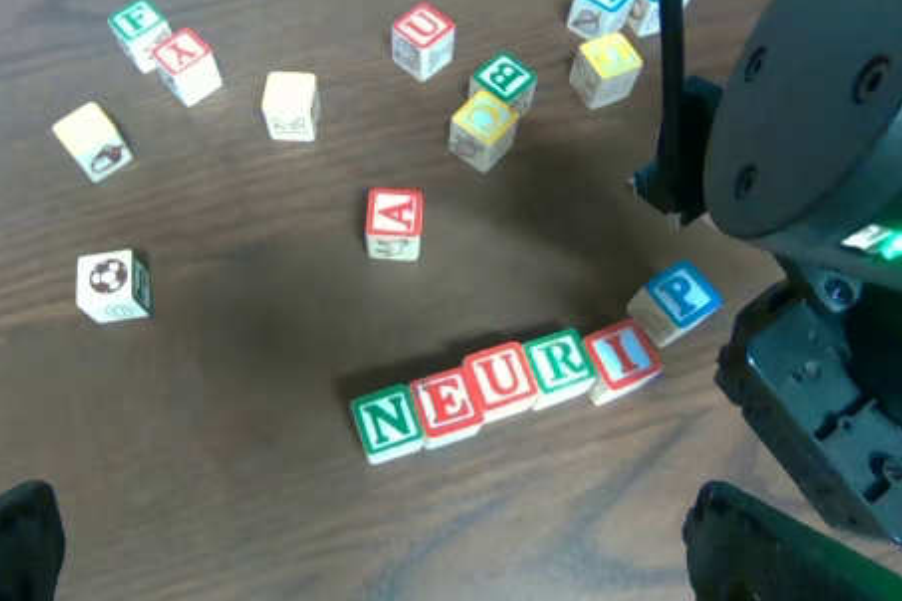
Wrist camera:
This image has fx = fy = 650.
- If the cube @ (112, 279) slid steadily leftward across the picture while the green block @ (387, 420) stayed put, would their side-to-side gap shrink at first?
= no
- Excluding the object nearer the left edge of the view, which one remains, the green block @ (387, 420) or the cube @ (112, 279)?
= the green block
